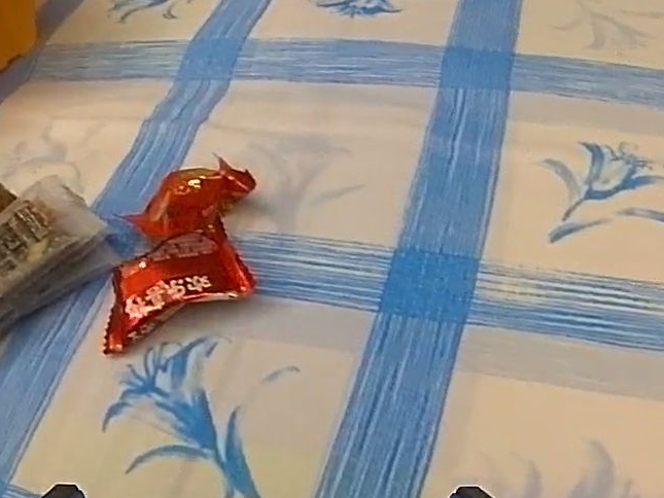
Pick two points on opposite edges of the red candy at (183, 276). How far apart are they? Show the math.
True size ~ 4.6 cm
Opposite edges: (110, 310), (236, 253)
Size in pixels = sqrt((236 - 110)**2 + (310 - 253)**2) = 138 px
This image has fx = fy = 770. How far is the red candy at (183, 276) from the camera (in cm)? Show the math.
Depth = focal length * true size / size in pixels = 770 * 4.6 / 138 = 25.7 cm
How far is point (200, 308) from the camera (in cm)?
25.5
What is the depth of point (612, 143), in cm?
25.8
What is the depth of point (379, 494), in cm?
20.3
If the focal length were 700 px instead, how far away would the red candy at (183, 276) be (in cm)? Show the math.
Depth = focal length * true size / size in pixels = 700 * 4.6 / 138 = 23.3 cm
